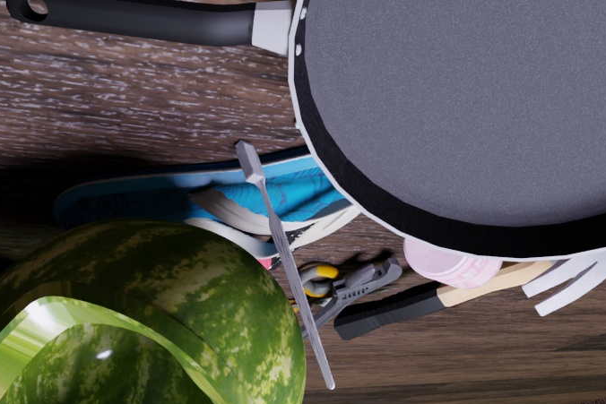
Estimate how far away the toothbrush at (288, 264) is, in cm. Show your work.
Opposite edges: (242, 140), (330, 389)
Physical size across the line of sight ≈ 16.5 cm
Apparent size = √((330 − 242)² + (389 − 140)²) = 264 px
Focal length ≈ 820 px
Distance from the camera = focal length × physical size ÷ apparent size = 820 × 16.5 ÷ 264 = 51.2 cm
